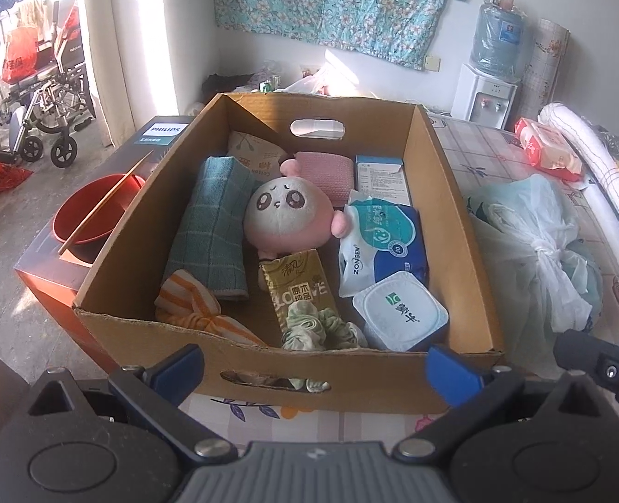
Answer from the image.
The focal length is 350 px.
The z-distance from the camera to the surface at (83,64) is 128.8 centimetres.
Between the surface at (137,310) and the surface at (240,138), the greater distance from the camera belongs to the surface at (240,138).
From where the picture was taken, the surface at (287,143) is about 50.5 centimetres away.
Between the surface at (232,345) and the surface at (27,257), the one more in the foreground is the surface at (232,345).
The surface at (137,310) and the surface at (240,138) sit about 29.4 centimetres from each other.
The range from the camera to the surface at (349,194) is 40.1 centimetres.
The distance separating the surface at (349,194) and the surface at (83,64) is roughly 173.9 centimetres.
